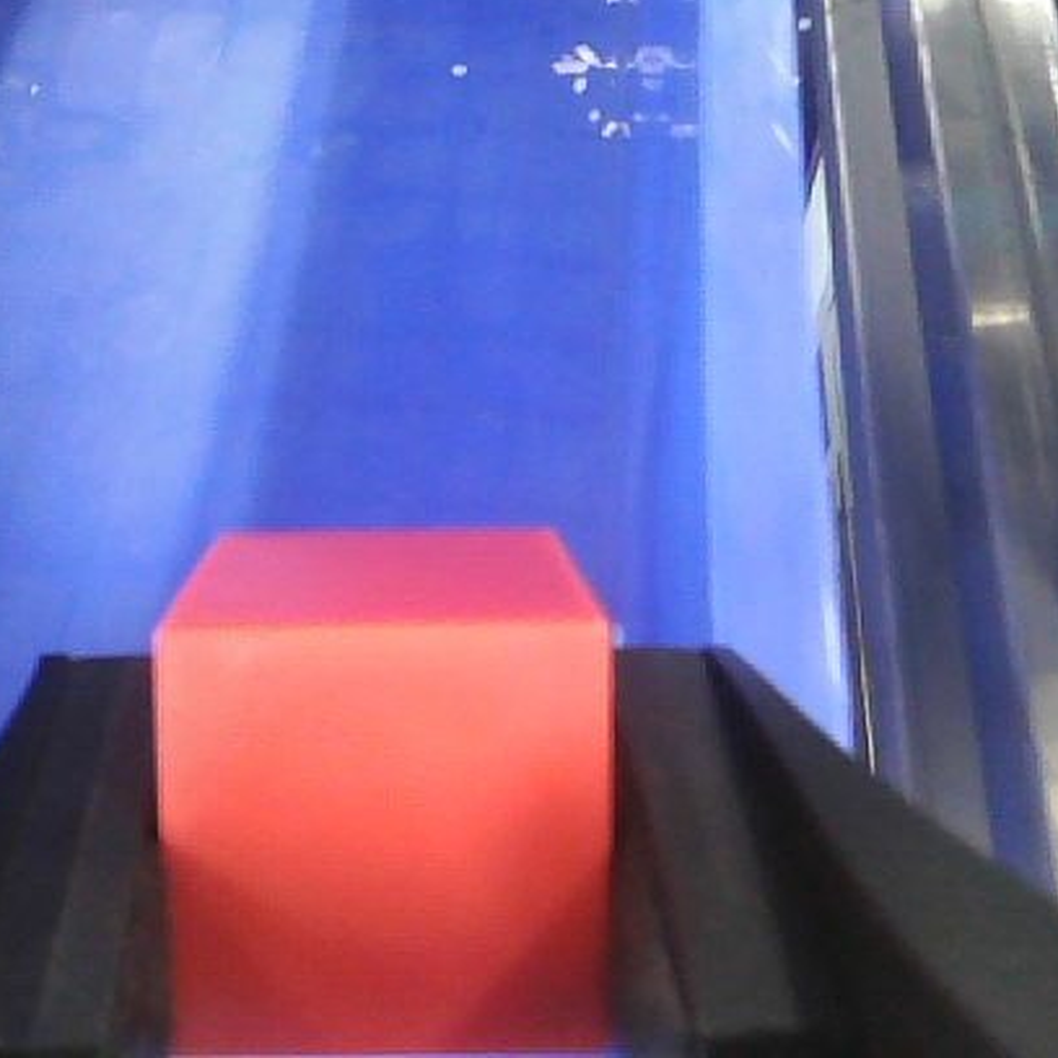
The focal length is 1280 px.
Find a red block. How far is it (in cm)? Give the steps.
Pixel: (387, 701)
Opposite edges: (159, 793), (610, 793)
Size in the image = 610 - 159 = 451 px
Physical size ≈ 3.3 cm
Depth = focal length × physical size / size in the image = 1280 × 3.3 / 451 = 9.4 cm
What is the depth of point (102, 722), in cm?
9.9
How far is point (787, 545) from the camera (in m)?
0.189
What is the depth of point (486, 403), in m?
0.410
